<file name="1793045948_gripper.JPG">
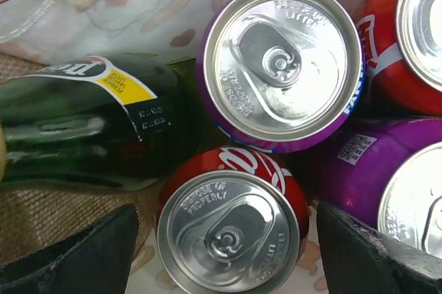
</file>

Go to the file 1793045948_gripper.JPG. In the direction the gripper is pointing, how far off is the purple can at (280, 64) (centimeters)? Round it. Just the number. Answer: 2
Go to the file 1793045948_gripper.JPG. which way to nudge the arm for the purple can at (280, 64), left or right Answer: right
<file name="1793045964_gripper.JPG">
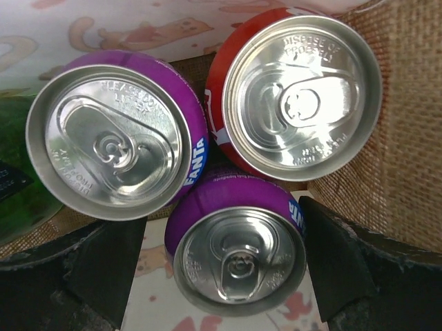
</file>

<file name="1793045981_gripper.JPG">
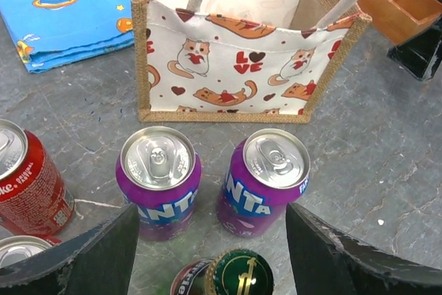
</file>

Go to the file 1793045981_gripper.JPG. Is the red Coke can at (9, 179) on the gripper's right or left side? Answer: left
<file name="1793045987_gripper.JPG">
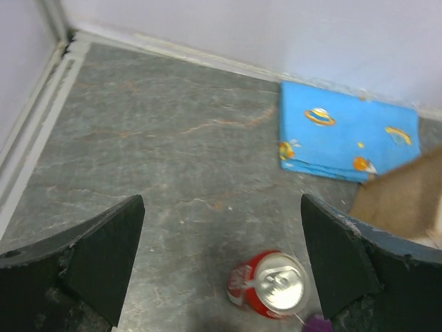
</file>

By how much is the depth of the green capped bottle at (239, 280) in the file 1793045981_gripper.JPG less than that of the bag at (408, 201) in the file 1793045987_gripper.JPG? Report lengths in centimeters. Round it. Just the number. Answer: 21
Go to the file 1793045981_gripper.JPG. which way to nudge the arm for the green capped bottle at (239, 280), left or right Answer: right
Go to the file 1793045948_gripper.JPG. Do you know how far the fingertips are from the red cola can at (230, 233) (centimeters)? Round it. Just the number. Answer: 2
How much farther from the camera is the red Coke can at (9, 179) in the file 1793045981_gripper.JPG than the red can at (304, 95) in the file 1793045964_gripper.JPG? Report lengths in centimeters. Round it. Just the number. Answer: 12
